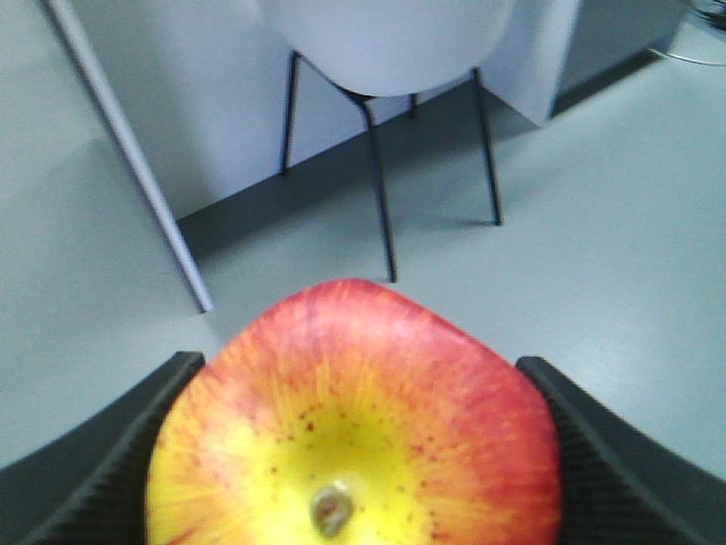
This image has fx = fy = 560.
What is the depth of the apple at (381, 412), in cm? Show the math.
Physical size ≈ 6.4 cm
Edges: (170, 412), (548, 412)
Size in pixels = 548 − 170 = 378 px
Depth = focal length × physical size / size in pixels = 560 × 6.4 / 378 = 9.5 cm
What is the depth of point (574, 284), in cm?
141.7
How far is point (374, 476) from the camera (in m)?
0.090
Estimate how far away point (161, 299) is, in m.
1.407
